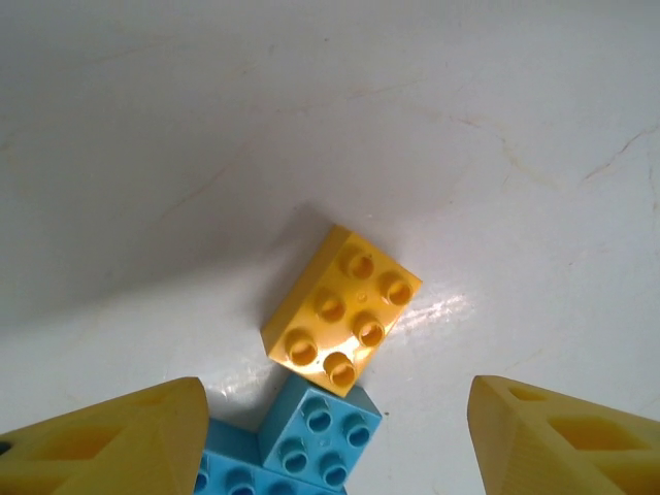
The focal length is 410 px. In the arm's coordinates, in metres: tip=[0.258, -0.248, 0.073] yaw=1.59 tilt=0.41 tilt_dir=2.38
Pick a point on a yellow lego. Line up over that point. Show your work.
Yellow lego: pixel (352, 293)
Going straight down, the gripper lands at: (304, 343)
Gap right in the image ≈ 0.016 m
Gap up in the image ≈ 0.014 m
Image right, in the arm's axes = (cos(yaw), sin(yaw)) = (cos(1.59), sin(1.59)) = (-0.019, 1.000)
Image up, in the arm's axes = (-sin(yaw), cos(yaw)) = (-1.000, -0.019)
Move = gap right × image right + gap up × image up = 0.016 × (-0.019, 1.000) + 0.014 × (-1.000, -0.019) = (-0.014, 0.016) m
New position = tip + move = (0.258, -0.248) + (-0.014, 0.016) = (0.244, -0.232) m
Length of the move = √((-0.014)² + 0.016²) = 0.021 m
Already lined up (within 0.02 m)? 0.021 ≥ 0.02, so no
